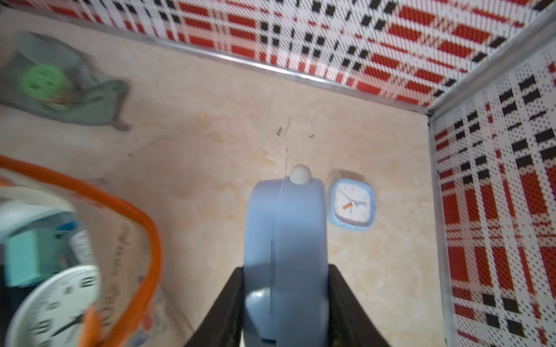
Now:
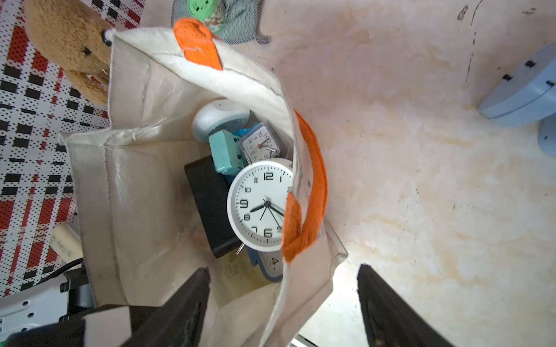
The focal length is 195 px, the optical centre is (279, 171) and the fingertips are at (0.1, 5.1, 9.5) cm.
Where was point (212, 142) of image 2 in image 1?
[13, 246]
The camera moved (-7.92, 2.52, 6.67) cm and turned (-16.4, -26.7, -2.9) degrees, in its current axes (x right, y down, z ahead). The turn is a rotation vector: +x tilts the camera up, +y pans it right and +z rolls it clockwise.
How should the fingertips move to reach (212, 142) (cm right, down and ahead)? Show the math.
In image 1: (13, 246)
Lens distortion: small
Corrected for the turn = (13, 246) rotated by (16.4, 26.7, 2.9) degrees = (184, 165)
Parallax in x = 184 - 212 = -28 px
Pixels from centre = 184 - 279 = -95 px
Depth = (focal length · move right - pixels from centre · move ahead) / parallax = (195 · (-7.92) - (-95) · 6.67) / (-28) = (-1544.4 - (-633.65)) / (-28) = -910.75 / (-28) = 32.5 cm
Right of the camera ≈ -11.1 cm
Down from the camera ≈ -4.4 cm
Offset = (right, down, depth) - fingertips = (-11.1, -4.4, 32.5) - (0.1, 5.1, 9.5) = (-11.2, -9.5, 23.0) cm
If I closed now, would that point be between the fingertips? no
